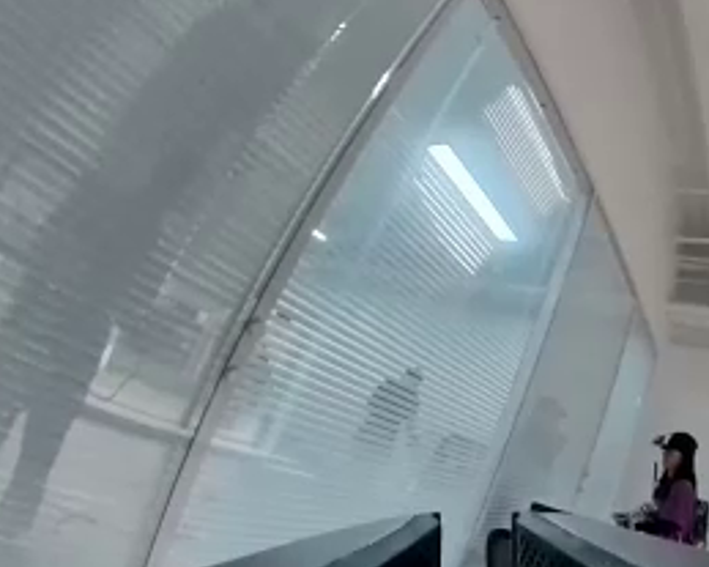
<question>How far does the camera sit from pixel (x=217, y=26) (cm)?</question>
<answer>roughly 68.1 centimetres</answer>
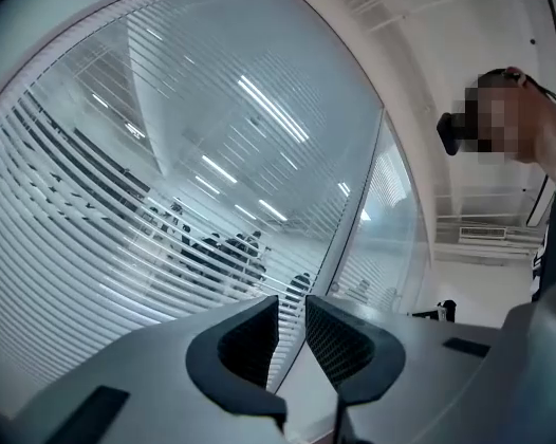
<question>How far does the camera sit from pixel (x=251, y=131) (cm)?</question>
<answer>roughly 35.5 centimetres</answer>
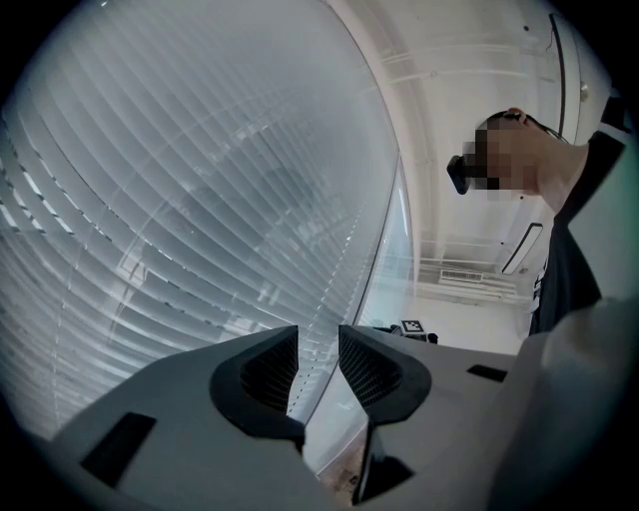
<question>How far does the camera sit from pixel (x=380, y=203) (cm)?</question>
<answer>roughly 57.3 centimetres</answer>
